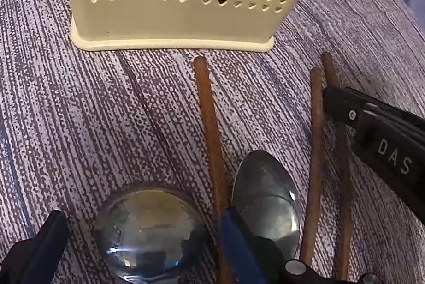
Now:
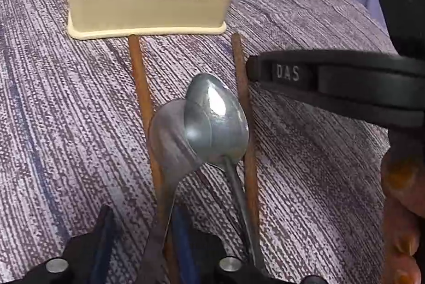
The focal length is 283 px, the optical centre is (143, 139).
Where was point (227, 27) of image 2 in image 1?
[274, 42]
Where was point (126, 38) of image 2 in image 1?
[147, 51]
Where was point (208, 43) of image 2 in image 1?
[250, 66]
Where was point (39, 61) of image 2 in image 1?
[32, 84]
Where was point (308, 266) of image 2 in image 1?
out of view
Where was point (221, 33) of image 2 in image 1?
[267, 51]
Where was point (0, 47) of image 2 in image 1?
out of view
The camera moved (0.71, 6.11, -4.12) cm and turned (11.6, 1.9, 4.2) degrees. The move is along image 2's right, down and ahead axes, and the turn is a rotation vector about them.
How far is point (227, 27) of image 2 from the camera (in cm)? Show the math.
Same point in image 1: (274, 42)
Lens distortion: too large to triangulate
Depth by eye ~ 23.1 cm
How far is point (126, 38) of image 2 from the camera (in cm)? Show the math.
Same point in image 1: (147, 51)
Lens distortion: too large to triangulate
Depth by eye ~ 21.1 cm
